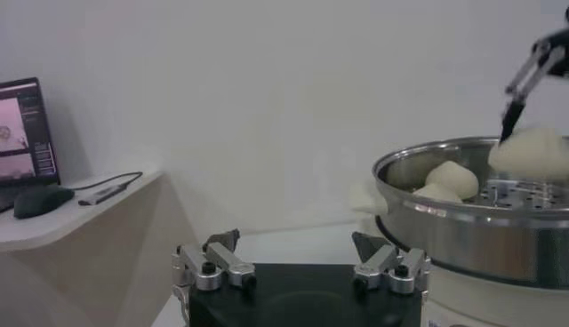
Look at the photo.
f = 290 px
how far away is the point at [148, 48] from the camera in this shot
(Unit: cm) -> 65.6 cm
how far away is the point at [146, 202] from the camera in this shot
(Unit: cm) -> 73.7 cm
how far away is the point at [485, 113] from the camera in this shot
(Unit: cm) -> 62.8 cm
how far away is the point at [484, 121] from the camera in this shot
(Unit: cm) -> 63.3 cm
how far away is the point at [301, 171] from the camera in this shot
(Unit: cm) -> 68.7 cm
